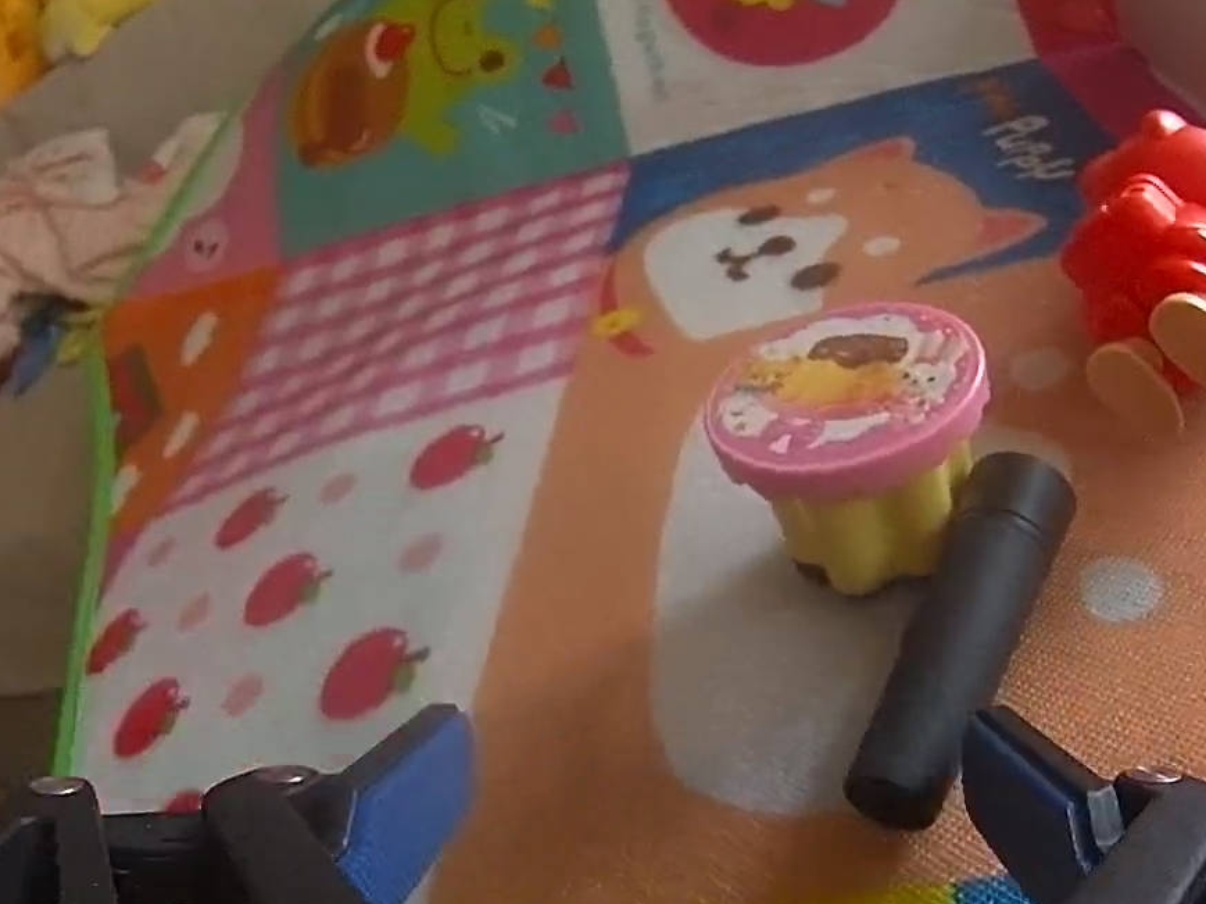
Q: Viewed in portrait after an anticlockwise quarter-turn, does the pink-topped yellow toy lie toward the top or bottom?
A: top
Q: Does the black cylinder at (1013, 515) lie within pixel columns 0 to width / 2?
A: no
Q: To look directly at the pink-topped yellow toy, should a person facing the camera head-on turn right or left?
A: left
